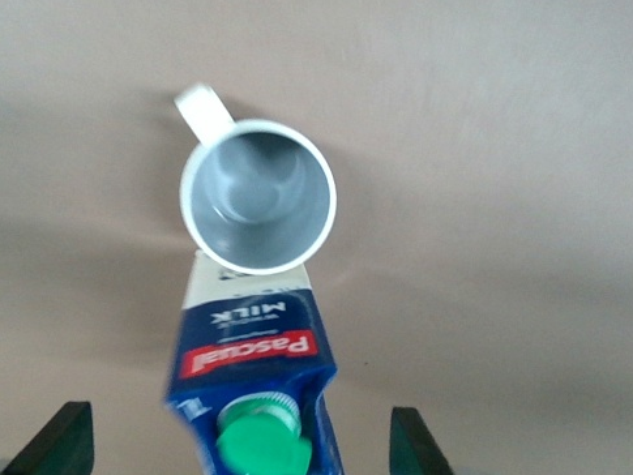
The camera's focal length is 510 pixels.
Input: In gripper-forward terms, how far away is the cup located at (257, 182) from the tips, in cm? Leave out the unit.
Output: 19.6
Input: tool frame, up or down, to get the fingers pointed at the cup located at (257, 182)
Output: up
